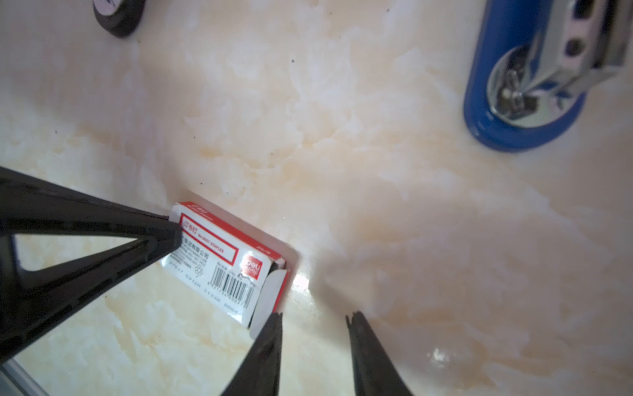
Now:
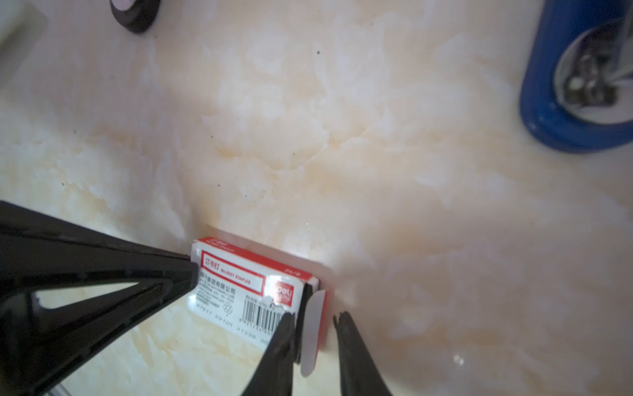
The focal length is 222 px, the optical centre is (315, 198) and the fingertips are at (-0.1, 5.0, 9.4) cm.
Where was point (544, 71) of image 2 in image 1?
[480, 82]
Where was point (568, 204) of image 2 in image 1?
[504, 196]
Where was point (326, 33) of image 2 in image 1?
[300, 43]
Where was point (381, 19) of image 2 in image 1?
[348, 32]
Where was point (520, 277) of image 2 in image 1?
[467, 260]
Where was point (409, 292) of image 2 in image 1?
[375, 277]
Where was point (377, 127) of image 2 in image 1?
[345, 129]
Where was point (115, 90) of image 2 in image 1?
[98, 92]
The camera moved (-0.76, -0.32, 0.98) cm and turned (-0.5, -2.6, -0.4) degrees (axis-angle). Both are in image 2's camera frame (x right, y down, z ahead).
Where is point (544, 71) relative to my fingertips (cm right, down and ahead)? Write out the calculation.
Same point in image 1: (480, 82)
Lens distortion: small
Corrected for the turn = (480, 82) rotated by (0.5, 2.6, 0.4) degrees = (498, 77)
Disparity in x = 498 − 544 = -46 px
Pixels from centre = 498 − 315 = 183 px
Depth = (focal length × move right − pixels from centre × move ahead) / disparity = (222 × (-0.76) − 183 × 0.98) / (-46) = (-168.72 − 179.34) / (-46) = -348.06 / (-46) = 7.6 cm
Right of the camera ≈ 7.8 cm
Down from the camera ≈ -4.1 cm
Offset = (right, down, depth) − fingertips = (7.8, -4.1, 7.6) − (-0.1, 5.0, 9.4) = (7.9, -9.1, -1.8) cm
Would closing now pinch that exact spot? no
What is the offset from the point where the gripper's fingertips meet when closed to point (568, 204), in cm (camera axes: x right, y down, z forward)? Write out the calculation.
Same point in image 1: (504, 196)
Lens distortion: small
Corrected for the turn = (504, 196) rotated by (0.5, 2.6, 0.4) degrees = (522, 195)
Disparity in x = 522 − 568 = -46 px
Pixels from centre = 522 − 315 = 207 px
Depth = (focal length × move right − pixels from centre × move ahead) / disparity = (222 × (-0.76) − 207 × 0.98) / (-46) = (-168.72 − 202.86) / (-46) = -371.58 / (-46) = 8.1 cm
Right of the camera = (x − centre x) × depth / focal length = (568 − 315) × 8.1 / 222 = 9.2 cm
Down from the camera = (y − centre y) × depth / focal length = (204 − 198) × 8.1 / 222 = 0.2 cm
Offset = (right, down, depth) − fingertips = (9.2, 0.2, 8.1) − (-0.1, 5.0, 9.4) = (9.3, -4.8, -1.3) cm
Would closing now pinch that exact spot? no
